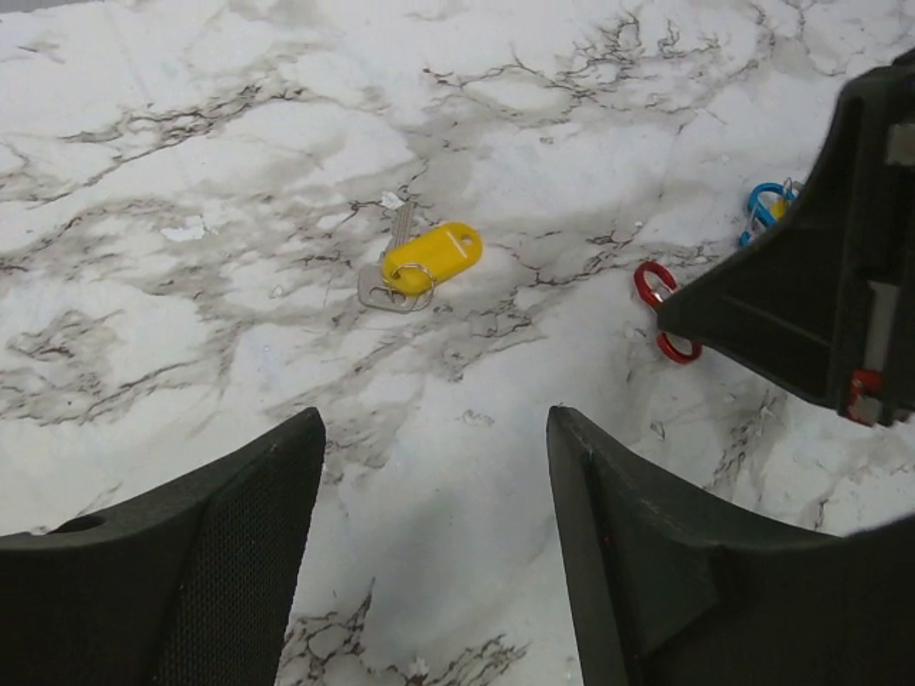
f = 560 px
Q: How far is the red clip located at (x=649, y=267) from my fingertips (cm)? A rough figure will do. Digits only.
A: 16
Q: If the end effector travels 4cm straight along where it's pointed, does it stop short of the yellow tag located at (x=446, y=250)?
A: yep
